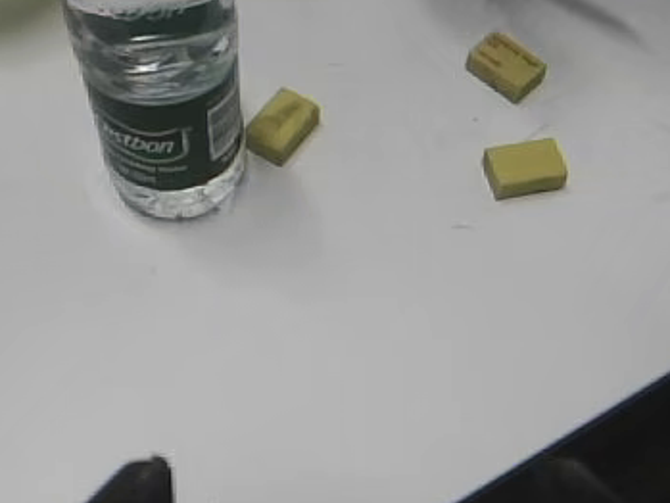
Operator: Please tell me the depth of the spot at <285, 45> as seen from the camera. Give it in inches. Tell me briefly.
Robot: Close to 17.9 inches.
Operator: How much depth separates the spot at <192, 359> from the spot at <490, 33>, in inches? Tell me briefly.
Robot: By about 3.9 inches.
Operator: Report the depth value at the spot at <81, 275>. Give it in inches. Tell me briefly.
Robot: Somewhere near 15.1 inches.
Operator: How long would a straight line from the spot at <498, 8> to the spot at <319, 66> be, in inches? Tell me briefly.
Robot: About 3.8 inches, straight-line.
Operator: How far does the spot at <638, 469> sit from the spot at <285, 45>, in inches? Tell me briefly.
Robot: Roughly 33.9 inches in a straight line.
